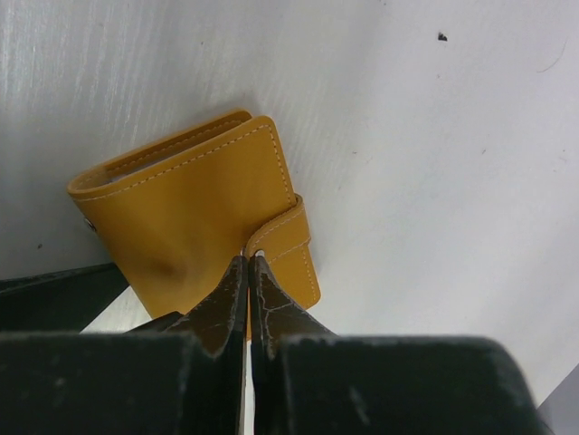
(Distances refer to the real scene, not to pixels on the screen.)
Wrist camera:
Operator: Can you estimate how far pixel (71, 67) is from pixel (297, 198)?
Robot: 0.09 m
Operator: Would you say pixel (347, 123) sits under 0.082 m away from the camera?
Robot: no
Operator: How far is pixel (297, 198) from where the picture was taken?
Robot: 0.16 m
